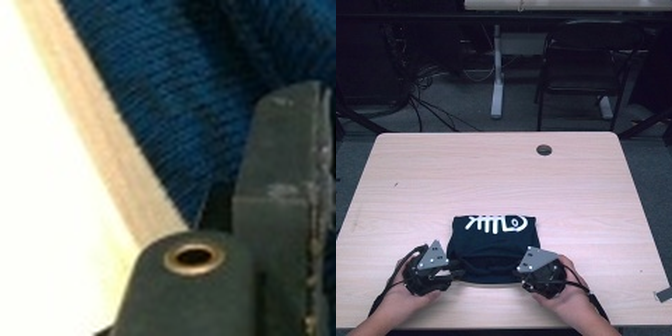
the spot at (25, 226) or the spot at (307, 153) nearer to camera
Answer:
The spot at (307, 153).
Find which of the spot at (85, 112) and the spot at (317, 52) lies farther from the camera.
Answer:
The spot at (85, 112).
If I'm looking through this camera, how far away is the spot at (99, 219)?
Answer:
125 mm.
